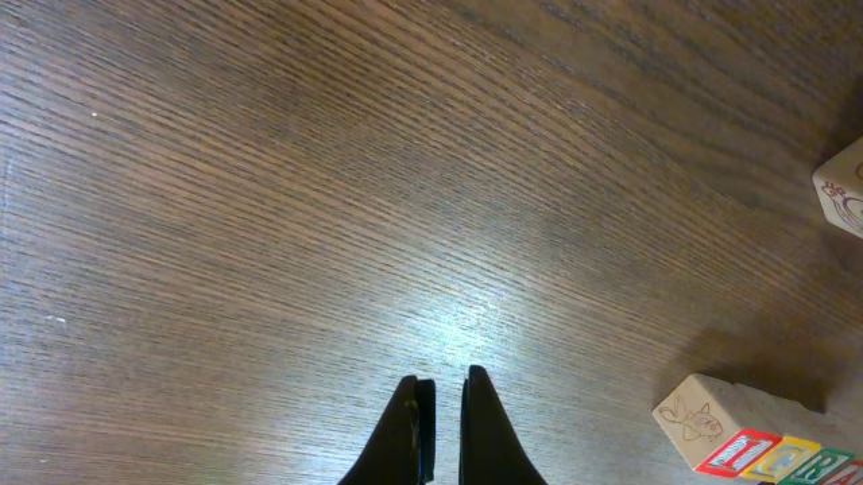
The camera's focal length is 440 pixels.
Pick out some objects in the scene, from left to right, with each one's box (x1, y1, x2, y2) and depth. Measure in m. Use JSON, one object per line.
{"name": "wooden toy block", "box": [653, 373, 782, 478], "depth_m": 0.182}
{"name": "wooden toy block", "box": [735, 384, 821, 482], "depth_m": 0.192}

